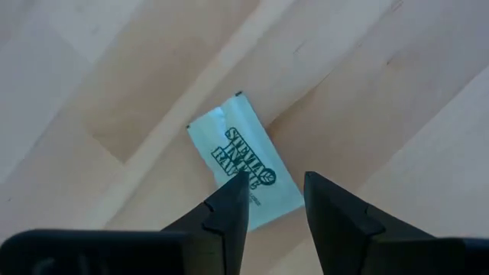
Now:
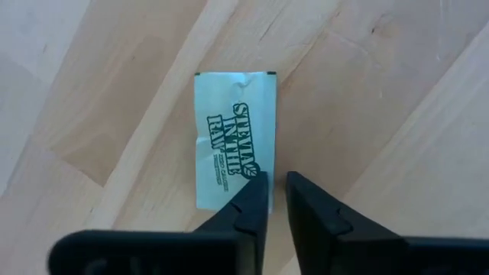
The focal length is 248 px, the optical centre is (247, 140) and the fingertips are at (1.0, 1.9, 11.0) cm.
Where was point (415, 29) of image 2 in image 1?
[421, 67]
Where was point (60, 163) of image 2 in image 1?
[87, 135]
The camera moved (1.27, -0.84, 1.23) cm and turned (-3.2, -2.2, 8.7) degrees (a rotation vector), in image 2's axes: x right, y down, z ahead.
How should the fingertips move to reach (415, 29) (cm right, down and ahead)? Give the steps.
Same point in image 1: (421, 67)
Lens distortion: small
Corrected for the turn = (421, 67) rotated by (3.2, 2.2, -8.7) degrees = (425, 22)
Disparity in x = 425 - 415 = 10 px
Pixels from centre = 425 - 247 = 178 px
Depth = (focal length * move right - pixels from centre * move ahead) / disparity = (248 * 1.27 - 178 * 1.23) / 10 = (314.96 - 218.94) / 10 = 96.02 / 10 = 9.6 cm
Right of the camera = (x - centre x) * depth / focal length = (415 - 247) * 9.6 / 248 = 6.5 cm
Down from the camera = (y - centre y) * depth / focal length = (29 - 140) * 9.6 / 248 = -4.3 cm
Offset = (right, down, depth) - fingertips = (6.5, -4.3, 9.6) - (1.0, 1.9, 11.0) = (5.5, -6.2, -1.4) cm
If I closed now, would that point be between the fingertips? no
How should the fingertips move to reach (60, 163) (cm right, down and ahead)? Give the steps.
Same point in image 1: (87, 135)
Lens distortion: small
Corrected for the turn = (87, 135) rotated by (3.2, 2.2, -8.7) degrees = (100, 144)
Disparity in x = 100 - 60 = 40 px
Pixels from centre = 100 - 247 = -147 px
Depth = (focal length * move right - pixels from centre * move ahead) / disparity = (248 * 1.27 - (-147) * 1.23) / 40 = (314.96 - (-180.81)) / 40 = 495.77 / 40 = 12.4 cm
Right of the camera = (x - centre x) * depth / focal length = (60 - 247) * 12.4 / 248 = -9.4 cm
Down from the camera = (y - centre y) * depth / focal length = (163 - 140) * 12.4 / 248 = 1.1 cm
Offset = (right, down, depth) - fingertips = (-9.4, 1.1, 12.4) - (1.0, 1.9, 11.0) = (-10.4, -0.8, 1.4) cm
If I closed now, would that point be between the fingertips? no
